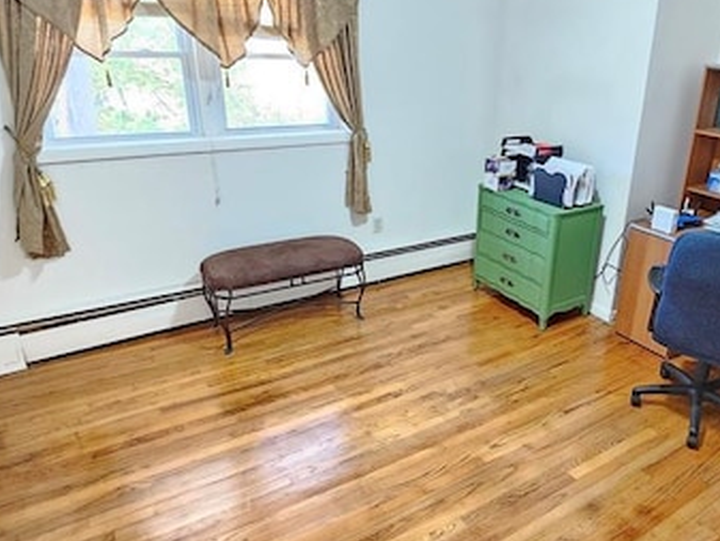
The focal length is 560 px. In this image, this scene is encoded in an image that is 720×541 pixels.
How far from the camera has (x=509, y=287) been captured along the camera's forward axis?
11.8 ft

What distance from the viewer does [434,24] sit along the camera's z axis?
3.71 m

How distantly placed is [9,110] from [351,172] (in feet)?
5.70

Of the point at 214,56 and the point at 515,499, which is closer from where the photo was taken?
the point at 515,499

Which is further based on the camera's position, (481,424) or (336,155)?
(336,155)

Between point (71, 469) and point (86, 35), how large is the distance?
194cm

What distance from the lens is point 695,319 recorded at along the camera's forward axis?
2178 mm

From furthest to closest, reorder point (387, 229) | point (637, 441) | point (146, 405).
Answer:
point (387, 229), point (146, 405), point (637, 441)

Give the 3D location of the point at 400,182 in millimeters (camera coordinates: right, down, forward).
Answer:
(323, -610, 3980)

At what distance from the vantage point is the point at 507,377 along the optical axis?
9.48 ft

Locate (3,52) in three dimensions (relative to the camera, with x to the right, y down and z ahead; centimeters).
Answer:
(-152, -95, 282)

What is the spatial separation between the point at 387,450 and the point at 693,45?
2.75 meters

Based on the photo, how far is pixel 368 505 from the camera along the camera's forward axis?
215 centimetres

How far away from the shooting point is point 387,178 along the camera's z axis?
3.92 meters

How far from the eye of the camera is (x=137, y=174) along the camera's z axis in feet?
10.6

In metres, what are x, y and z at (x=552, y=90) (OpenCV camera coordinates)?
(1.29, -1.18, 3.56)

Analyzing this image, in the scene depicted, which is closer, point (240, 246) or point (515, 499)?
point (515, 499)

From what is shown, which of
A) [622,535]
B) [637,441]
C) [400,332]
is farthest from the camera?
[400,332]

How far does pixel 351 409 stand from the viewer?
8.95ft

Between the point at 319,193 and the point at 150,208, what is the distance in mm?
973

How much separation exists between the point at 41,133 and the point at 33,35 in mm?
435

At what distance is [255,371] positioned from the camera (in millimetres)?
3100

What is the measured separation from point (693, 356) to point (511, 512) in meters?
1.04
